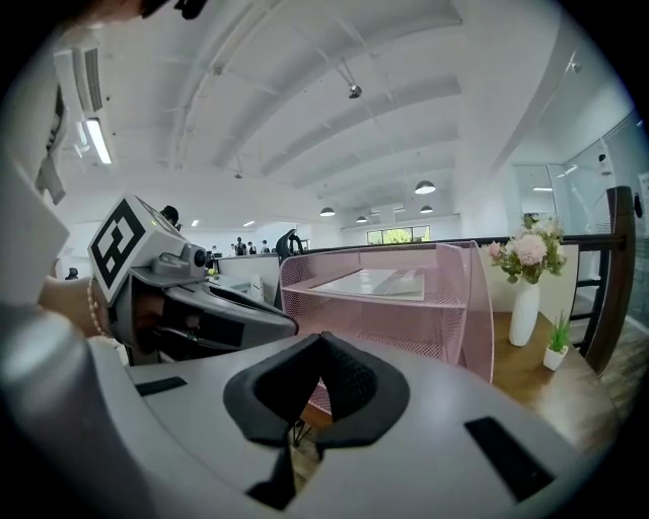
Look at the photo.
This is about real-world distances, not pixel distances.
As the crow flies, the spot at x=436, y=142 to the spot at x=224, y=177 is 19.5ft.
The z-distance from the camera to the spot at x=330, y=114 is 7.8ft.
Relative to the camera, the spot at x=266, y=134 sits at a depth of 8.9ft.
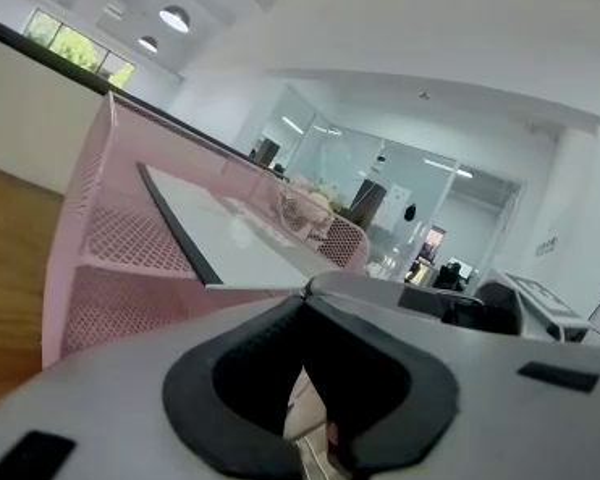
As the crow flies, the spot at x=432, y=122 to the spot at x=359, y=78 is 6.1ft.
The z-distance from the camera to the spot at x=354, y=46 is 5.9ft.
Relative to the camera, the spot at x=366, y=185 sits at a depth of 5.5ft.
